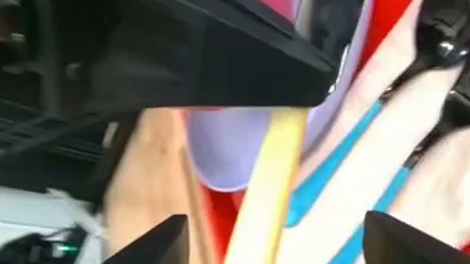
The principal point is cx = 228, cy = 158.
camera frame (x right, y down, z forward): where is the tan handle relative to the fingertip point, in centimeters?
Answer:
(-0.3, -0.1, 1.0)
